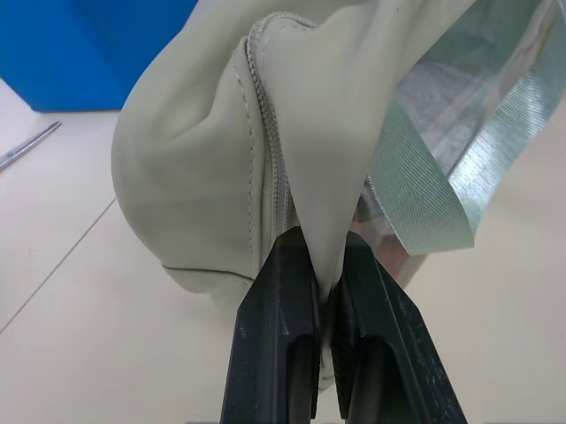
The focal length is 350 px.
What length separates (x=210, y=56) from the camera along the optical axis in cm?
9.8

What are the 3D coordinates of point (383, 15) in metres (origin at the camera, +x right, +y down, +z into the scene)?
(0.021, -0.042, 0.073)

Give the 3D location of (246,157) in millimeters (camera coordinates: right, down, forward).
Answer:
(-10, -15, 93)

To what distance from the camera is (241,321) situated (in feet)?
0.206

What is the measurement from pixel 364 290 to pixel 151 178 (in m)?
0.071

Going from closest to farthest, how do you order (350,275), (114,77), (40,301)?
(350,275) → (40,301) → (114,77)

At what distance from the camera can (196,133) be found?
0.093m

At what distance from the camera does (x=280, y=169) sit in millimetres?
90

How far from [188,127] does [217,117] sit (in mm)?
13

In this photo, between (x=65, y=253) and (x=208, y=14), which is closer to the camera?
(x=208, y=14)

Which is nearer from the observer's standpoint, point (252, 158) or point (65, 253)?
point (252, 158)

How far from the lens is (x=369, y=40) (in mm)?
72

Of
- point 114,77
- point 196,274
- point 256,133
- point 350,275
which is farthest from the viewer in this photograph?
point 114,77

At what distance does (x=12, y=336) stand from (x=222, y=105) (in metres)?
0.242

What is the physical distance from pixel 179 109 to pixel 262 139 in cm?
2.8

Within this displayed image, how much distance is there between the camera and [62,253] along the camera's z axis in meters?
0.259

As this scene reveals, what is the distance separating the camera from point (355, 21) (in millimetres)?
75

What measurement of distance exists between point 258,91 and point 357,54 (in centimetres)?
2.5

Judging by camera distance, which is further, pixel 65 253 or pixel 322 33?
pixel 65 253

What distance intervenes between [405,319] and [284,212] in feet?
0.147

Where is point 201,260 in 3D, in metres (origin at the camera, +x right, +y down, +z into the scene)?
(-0.029, 0.016, 0.124)

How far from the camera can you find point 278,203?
9.7 centimetres

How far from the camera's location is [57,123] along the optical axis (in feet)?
1.141
